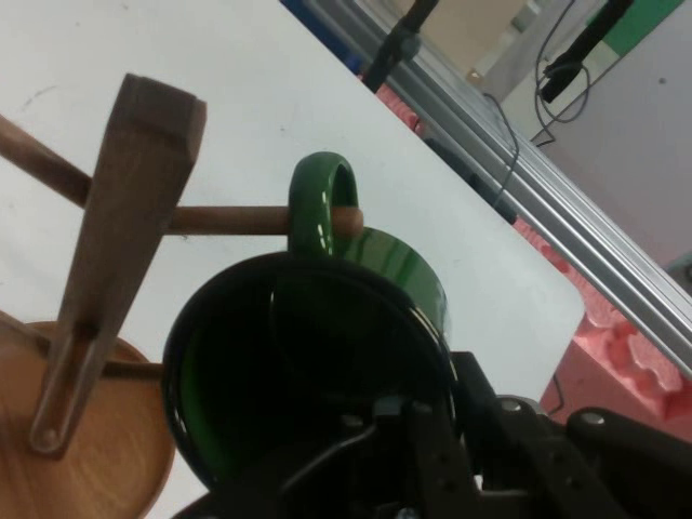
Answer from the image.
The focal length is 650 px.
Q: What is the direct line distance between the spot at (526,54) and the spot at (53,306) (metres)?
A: The distance is about 0.776 metres.
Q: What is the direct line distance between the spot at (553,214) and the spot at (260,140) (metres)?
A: The distance is about 0.450 metres.
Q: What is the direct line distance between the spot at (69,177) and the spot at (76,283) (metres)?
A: The distance is about 0.047 metres.
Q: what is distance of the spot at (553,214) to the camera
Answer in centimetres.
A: Its depth is about 88.1 centimetres.
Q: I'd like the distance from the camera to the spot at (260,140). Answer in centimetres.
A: 61.4 centimetres from the camera.
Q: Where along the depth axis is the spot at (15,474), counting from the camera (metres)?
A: That's 0.389 metres.
